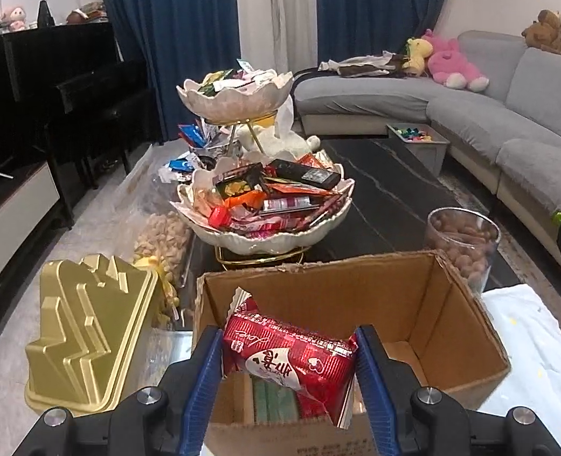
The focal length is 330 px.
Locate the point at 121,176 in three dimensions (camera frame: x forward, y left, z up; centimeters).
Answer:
(200.7, 105.5, 35.3)

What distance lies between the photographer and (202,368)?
0.088m

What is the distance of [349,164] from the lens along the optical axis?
0.854m

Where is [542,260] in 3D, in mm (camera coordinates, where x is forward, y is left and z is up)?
(1031, -1061, -112)

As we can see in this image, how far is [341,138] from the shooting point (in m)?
1.861

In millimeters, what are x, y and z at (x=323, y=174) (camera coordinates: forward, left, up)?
(521, -68, 85)

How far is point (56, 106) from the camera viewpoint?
1.208 meters

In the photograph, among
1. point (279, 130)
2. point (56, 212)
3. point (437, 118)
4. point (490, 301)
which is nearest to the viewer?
point (490, 301)

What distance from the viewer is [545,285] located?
92.4 centimetres

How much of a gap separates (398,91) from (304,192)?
5.196ft

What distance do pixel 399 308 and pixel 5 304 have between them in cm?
145.5

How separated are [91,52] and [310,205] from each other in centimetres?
233.8

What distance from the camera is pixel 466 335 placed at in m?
0.253

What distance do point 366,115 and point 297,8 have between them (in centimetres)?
114.6

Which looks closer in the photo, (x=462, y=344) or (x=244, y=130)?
(x=462, y=344)

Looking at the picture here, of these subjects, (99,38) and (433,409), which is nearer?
(433,409)

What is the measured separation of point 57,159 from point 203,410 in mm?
1884

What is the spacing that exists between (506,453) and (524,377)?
388mm

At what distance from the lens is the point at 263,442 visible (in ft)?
0.626

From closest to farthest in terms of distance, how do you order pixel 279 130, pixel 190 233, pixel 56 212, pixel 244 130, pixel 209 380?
1. pixel 209 380
2. pixel 190 233
3. pixel 279 130
4. pixel 244 130
5. pixel 56 212

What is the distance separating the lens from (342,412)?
3.93 inches

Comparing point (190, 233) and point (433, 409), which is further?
point (190, 233)

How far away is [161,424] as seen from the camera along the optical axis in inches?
2.63
